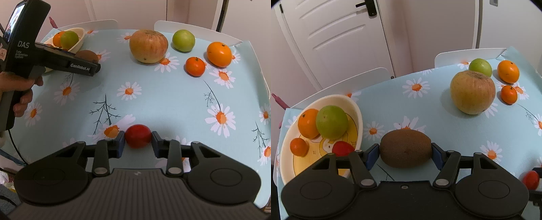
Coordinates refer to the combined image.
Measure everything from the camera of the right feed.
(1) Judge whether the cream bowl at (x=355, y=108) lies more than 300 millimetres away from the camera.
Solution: no
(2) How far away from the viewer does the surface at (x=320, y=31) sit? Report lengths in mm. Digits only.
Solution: 657
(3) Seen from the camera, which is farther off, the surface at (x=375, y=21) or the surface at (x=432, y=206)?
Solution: surface at (x=375, y=21)
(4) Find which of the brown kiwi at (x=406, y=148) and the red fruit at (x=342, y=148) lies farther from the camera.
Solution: red fruit
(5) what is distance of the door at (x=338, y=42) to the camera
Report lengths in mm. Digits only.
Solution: 800
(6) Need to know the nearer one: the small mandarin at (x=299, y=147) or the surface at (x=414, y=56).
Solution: small mandarin at (x=299, y=147)
